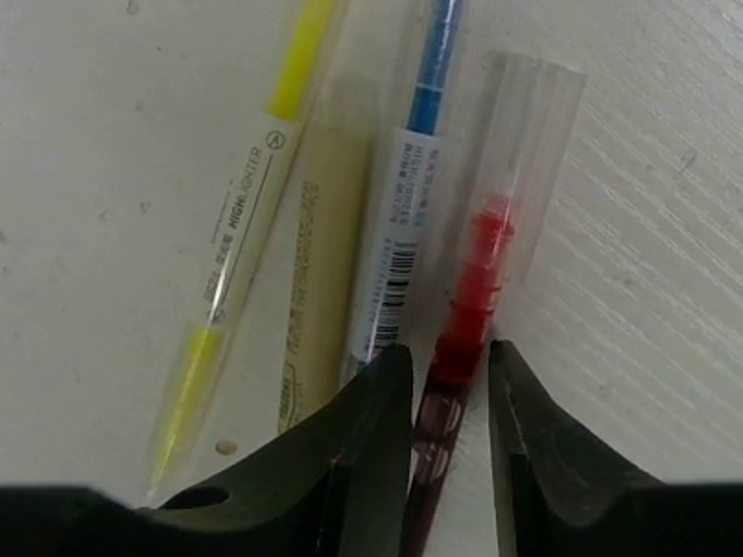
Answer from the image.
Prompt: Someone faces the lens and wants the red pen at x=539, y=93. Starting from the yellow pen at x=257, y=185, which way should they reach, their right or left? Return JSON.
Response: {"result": "left"}

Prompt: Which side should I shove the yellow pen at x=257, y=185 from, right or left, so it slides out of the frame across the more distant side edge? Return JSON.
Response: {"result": "left"}

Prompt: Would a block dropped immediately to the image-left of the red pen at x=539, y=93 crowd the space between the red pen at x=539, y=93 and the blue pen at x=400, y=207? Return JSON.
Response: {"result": "yes"}

